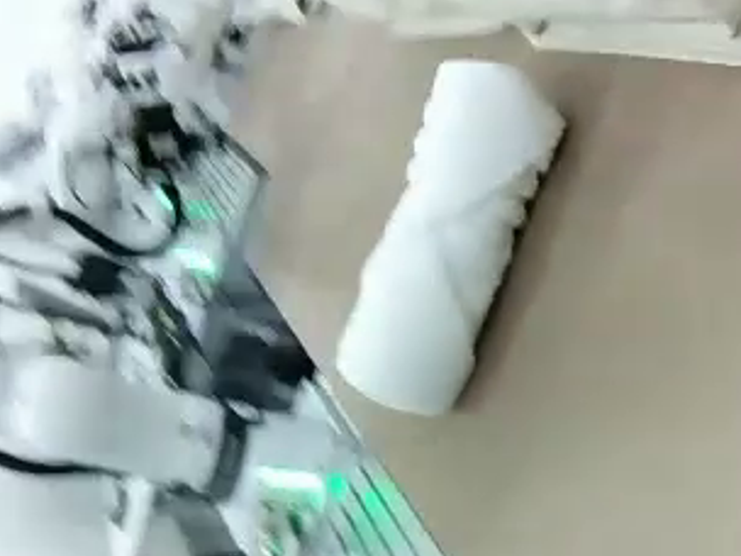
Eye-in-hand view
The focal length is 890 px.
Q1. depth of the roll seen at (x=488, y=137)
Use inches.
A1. I'd say 19.2 in.

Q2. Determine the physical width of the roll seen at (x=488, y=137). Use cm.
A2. About 7.4 cm across.

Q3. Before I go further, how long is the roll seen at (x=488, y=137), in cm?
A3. 21.0 cm or so.

